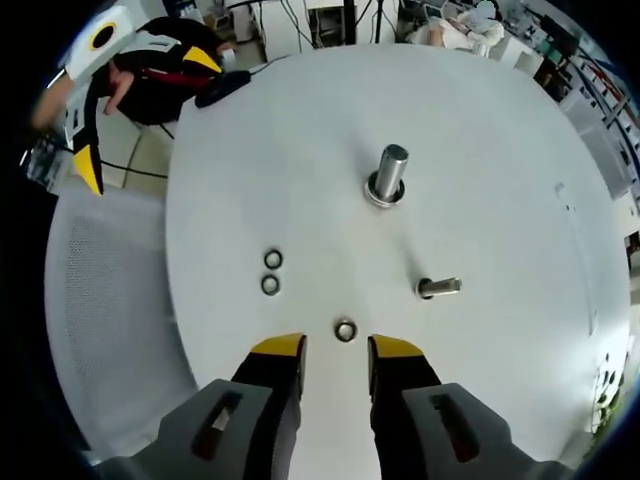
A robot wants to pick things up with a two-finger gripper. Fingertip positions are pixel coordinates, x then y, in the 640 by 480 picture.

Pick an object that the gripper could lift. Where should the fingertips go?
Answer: [[368, 170], [408, 182]]

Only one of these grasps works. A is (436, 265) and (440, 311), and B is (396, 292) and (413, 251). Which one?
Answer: A

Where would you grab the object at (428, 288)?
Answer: [[422, 303], [450, 274]]

